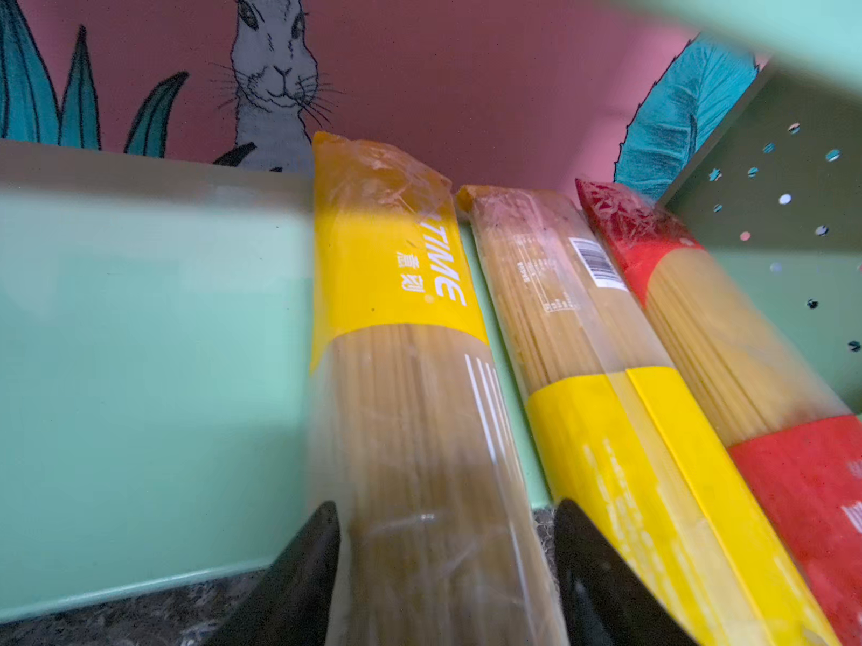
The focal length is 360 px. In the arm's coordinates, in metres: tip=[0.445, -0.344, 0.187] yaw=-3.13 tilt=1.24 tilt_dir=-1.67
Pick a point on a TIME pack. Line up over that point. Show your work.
TIME pack: pixel (402, 280)
Spot straight below the gripper: (437, 526)
Error right in the picture ≈ -0.016 m
Error up in the picture ≈ 0.085 m
Picture right, in the arm's axes = (cos(yaw), sin(yaw)) = (cos(-3.13), sin(-3.13)) = (-1.000, -0.012)
Picture up, in the arm's axes = (-sin(yaw), cos(yaw)) = (0.012, -1.000)
Move = error right × picture right + error up × picture up = -0.016 × (-1.000, -0.012) + 0.085 × (0.012, -1.000) = (0.017, -0.085) m
Target = tip + move = (0.445, -0.344) + (0.017, -0.085) = (0.462, -0.429) m
Distance to move = √(0.017² + (-0.085)²) = 0.087 m
Lined up already (within 0.02 m)? 0.087 ≥ 0.02, so no
